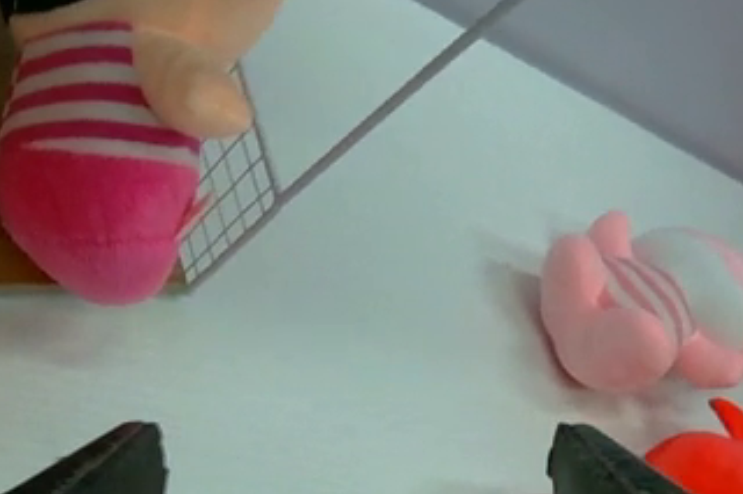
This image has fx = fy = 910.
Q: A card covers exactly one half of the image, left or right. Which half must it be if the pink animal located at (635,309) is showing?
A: left
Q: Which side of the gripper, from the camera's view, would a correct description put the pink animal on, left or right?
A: right
